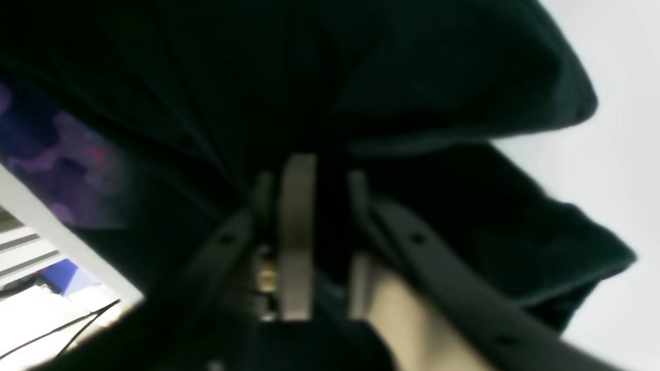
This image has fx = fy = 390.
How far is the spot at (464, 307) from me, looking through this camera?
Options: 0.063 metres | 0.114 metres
0.063 metres
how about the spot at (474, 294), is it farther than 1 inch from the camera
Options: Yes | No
Yes
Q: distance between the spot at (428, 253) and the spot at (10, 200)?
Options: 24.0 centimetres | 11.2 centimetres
24.0 centimetres
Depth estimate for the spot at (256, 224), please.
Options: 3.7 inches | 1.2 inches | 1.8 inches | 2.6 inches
3.7 inches
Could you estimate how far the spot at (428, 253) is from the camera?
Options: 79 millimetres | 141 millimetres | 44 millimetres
79 millimetres
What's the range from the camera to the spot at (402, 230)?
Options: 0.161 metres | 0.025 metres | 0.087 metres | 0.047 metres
0.087 metres
